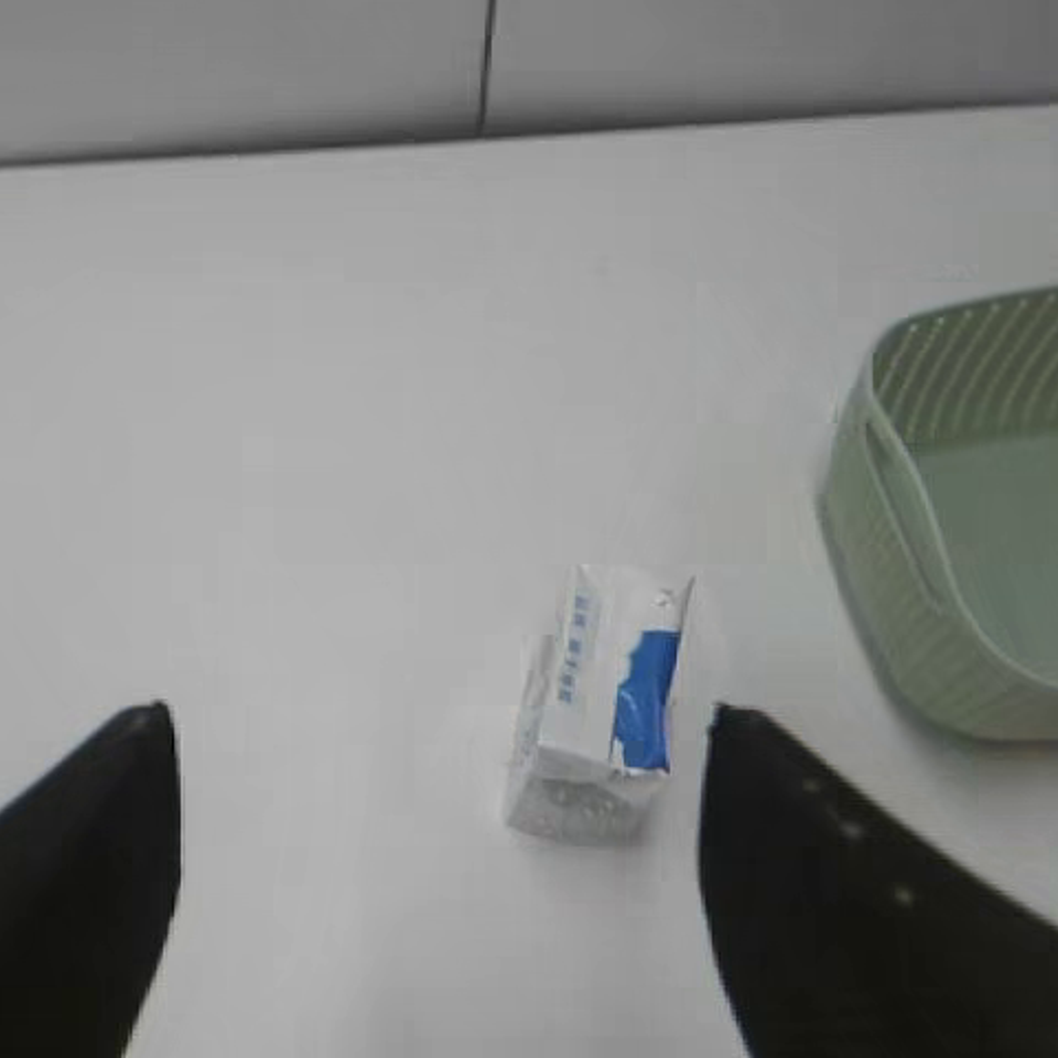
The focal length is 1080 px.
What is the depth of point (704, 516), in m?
0.466
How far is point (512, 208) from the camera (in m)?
0.557
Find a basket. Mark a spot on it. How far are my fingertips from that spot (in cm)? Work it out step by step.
Where the fingertips would meet: pixel (440, 790), depth ≈ 12.0 cm
Basket: pixel (970, 505), depth ≈ 46.1 cm
Forward = object depth - fingertip depth = 46.1 - 12.0 = 34.1 cm
Right of the fingertips ≈ 23.0 cm
Down from the fingertips ≈ -2.9 cm
Straight-line distance = √(forward² + right² + down²) = √(34.1² + 23.0² + (-2.9)²) = 41.2 cm
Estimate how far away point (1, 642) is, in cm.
43.6
